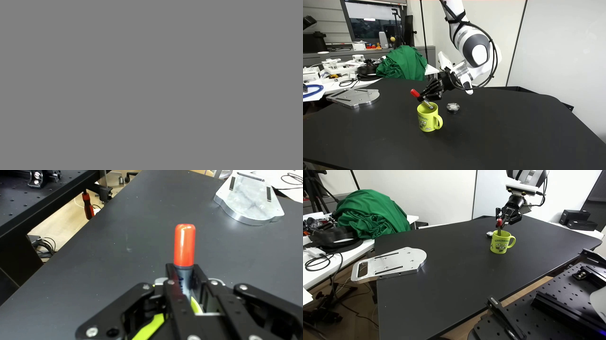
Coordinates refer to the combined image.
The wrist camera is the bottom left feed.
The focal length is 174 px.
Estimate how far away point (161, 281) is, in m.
0.140
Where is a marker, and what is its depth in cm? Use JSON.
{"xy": [184, 260], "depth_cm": 15.7}
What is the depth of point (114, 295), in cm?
29.3
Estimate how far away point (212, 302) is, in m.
0.114
